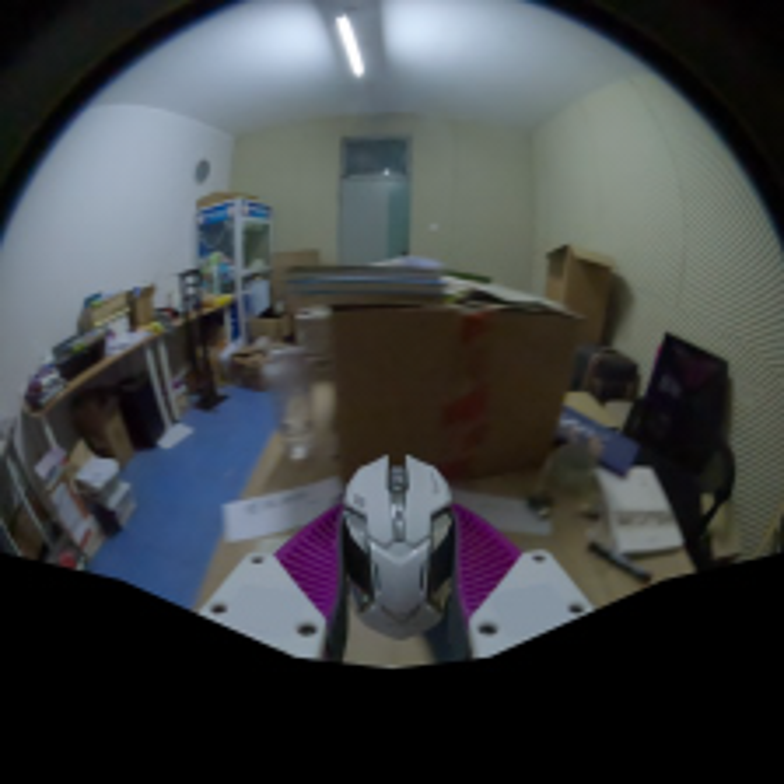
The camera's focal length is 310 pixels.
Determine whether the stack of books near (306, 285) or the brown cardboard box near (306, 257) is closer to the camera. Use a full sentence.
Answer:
Of the stack of books near (306, 285) and the brown cardboard box near (306, 257), the lower depth value goes to the stack of books.
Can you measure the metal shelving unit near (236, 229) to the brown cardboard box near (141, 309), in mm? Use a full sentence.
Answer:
The estimated distance from the brown cardboard box near (141, 309) to the metal shelving unit near (236, 229) is 1362 mm.
